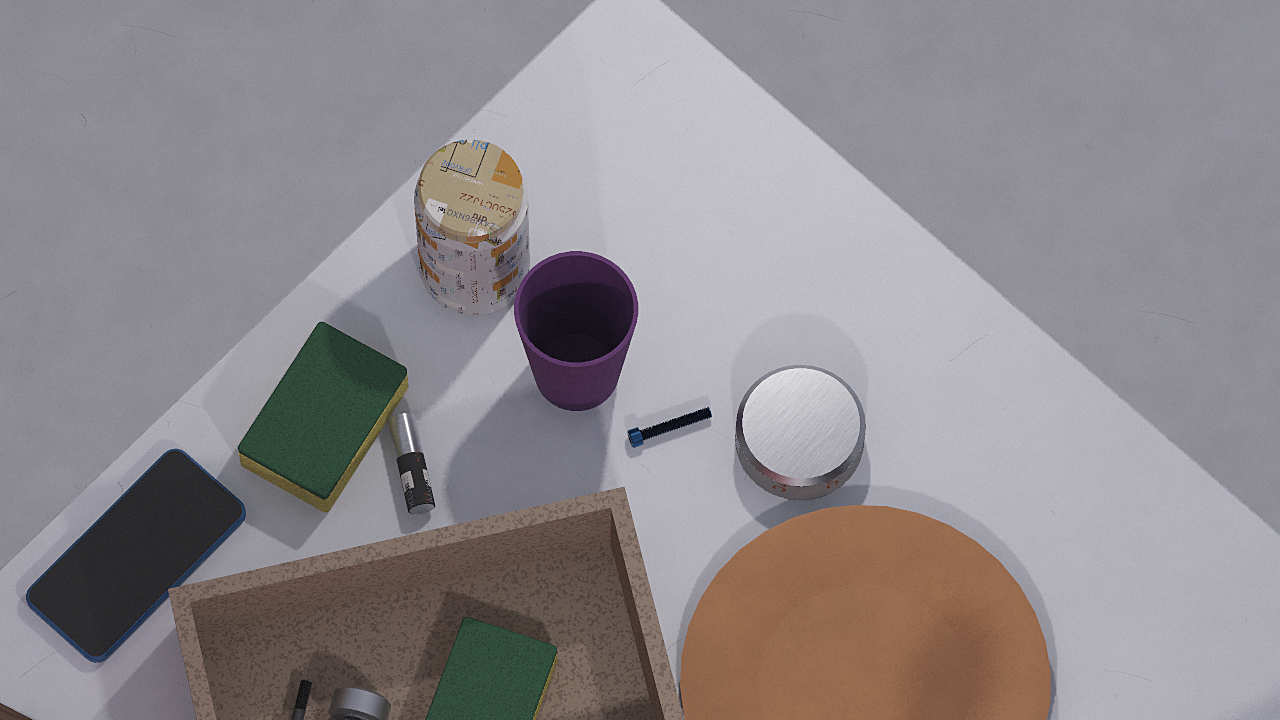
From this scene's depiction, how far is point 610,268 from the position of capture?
375.1 cm

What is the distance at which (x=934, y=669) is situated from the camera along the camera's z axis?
3764 millimetres

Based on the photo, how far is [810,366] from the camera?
3.810 m

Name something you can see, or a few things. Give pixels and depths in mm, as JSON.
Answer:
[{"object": "bolt", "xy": [666, 426], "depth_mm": 3818}, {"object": "sponge", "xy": [323, 416], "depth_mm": 3795}]

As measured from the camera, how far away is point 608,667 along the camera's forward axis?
376.4 cm

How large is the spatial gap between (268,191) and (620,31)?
27.32 inches

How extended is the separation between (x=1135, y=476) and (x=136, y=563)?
0.658m

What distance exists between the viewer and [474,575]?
12.423 ft

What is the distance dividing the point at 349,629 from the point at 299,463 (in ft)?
0.371

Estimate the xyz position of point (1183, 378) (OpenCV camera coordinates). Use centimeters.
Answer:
(42.2, 1.4, 450.8)

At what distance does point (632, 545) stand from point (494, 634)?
110 millimetres

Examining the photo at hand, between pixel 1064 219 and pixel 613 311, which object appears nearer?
pixel 613 311

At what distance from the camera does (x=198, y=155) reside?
14.997ft

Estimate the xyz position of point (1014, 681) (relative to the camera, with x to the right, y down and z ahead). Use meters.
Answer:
(0.242, 0.208, 3.753)

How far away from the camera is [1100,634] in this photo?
3778mm

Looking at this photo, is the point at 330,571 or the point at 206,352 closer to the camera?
the point at 330,571

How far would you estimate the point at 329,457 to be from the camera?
3784mm
